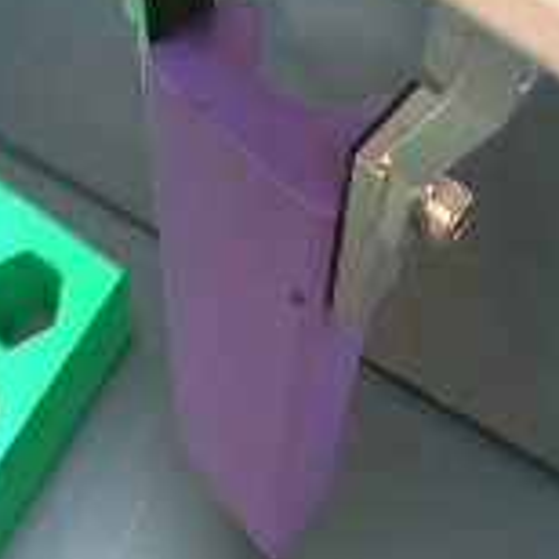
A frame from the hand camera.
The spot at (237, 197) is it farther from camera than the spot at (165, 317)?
No.
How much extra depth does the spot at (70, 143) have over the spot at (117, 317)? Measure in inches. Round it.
About 3in.
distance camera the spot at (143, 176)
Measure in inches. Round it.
About 16in.
